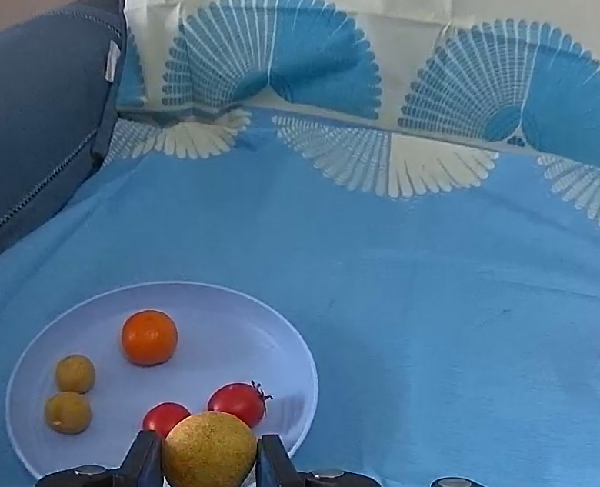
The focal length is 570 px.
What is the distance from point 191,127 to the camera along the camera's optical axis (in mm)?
670

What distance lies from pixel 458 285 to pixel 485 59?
29.0 centimetres

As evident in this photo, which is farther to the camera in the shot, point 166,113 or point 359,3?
point 166,113

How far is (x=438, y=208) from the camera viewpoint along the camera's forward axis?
21.63 inches

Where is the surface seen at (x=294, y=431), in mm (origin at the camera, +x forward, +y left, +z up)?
(317, 2, -107)

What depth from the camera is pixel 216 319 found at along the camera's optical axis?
15.87 inches

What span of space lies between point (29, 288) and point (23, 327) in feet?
0.150

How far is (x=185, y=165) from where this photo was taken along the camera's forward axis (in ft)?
1.998

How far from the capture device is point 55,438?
0.313 m

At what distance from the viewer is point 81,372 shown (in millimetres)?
346

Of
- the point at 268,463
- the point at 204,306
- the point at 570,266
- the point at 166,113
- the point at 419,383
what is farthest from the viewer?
the point at 166,113

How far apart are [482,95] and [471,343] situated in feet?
1.092

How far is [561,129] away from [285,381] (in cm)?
46.6

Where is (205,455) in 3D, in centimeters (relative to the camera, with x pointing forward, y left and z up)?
(11.9, 2.0, -4.6)

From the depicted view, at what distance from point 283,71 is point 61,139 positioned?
0.851 feet

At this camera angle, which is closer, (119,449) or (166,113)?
(119,449)

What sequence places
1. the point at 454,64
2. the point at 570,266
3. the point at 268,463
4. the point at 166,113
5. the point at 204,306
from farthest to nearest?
the point at 166,113 → the point at 454,64 → the point at 570,266 → the point at 204,306 → the point at 268,463

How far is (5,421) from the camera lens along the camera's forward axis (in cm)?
29.5

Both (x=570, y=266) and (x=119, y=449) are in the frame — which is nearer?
(x=119, y=449)

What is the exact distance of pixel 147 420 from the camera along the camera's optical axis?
31.4 cm

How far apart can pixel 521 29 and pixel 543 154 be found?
5.68 inches

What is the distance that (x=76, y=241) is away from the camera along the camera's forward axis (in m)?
0.482

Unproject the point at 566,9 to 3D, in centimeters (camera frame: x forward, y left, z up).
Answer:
(56.3, -30.6, 26.7)
